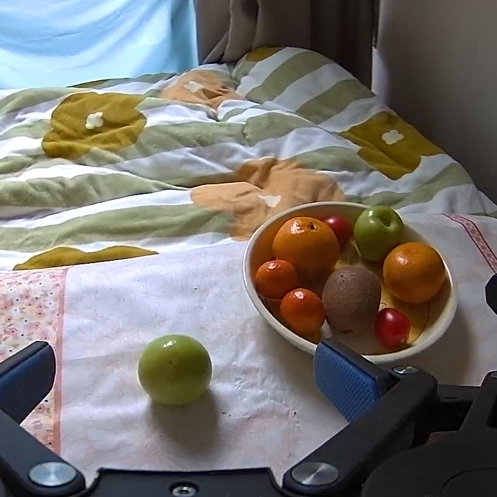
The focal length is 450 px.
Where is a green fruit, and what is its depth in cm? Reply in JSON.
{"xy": [176, 363], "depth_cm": 30.3}
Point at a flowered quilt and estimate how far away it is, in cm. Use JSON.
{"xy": [10, 179], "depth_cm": 88.2}
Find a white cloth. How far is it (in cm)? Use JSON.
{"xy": [265, 414], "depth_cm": 31.4}
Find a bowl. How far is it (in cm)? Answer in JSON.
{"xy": [431, 320], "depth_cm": 34.6}
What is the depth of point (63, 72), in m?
1.446
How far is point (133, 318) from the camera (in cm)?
39.5
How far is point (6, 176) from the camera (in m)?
0.922
